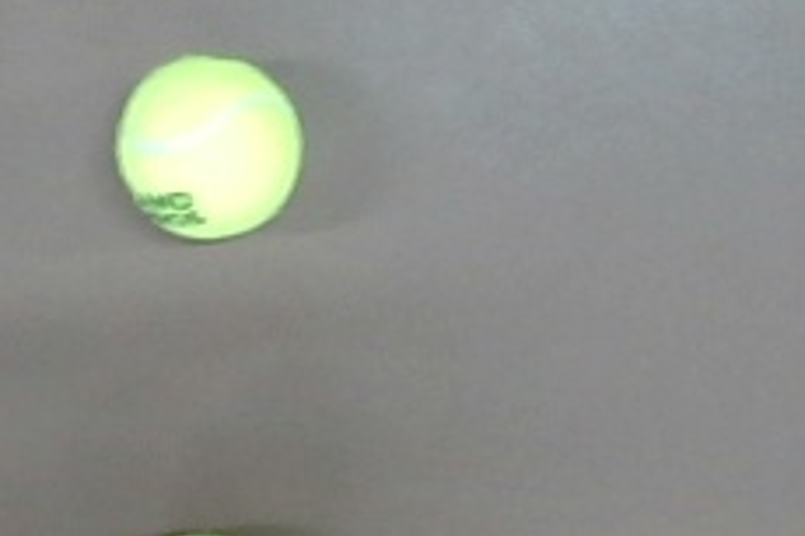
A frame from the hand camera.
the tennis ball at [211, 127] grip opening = 68 mm.
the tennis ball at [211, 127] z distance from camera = 482 mm.
